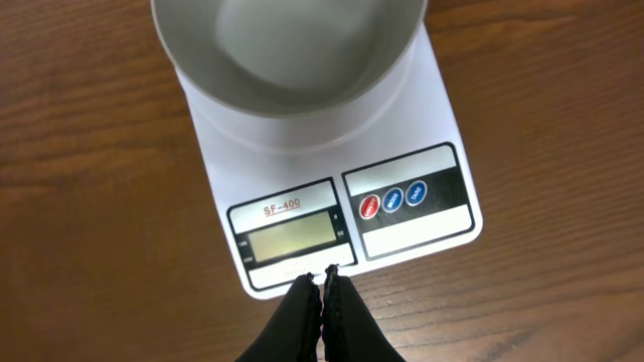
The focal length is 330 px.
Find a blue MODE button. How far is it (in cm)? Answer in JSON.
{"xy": [417, 191], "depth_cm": 19.4}
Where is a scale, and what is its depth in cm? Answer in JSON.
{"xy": [343, 185], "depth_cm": 19.5}
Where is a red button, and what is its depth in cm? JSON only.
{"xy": [369, 205], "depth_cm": 19.6}
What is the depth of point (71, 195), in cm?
22.9
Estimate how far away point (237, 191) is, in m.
0.198
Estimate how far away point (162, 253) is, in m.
0.223
